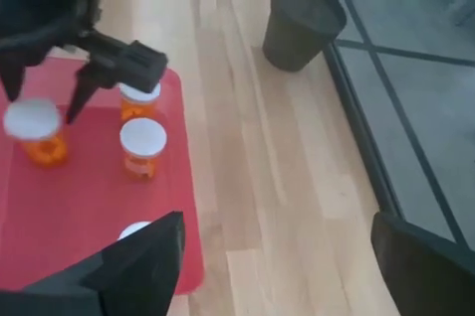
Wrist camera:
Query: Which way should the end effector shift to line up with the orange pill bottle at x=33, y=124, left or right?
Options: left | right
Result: left
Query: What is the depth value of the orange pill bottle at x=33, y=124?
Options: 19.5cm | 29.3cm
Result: 29.3cm
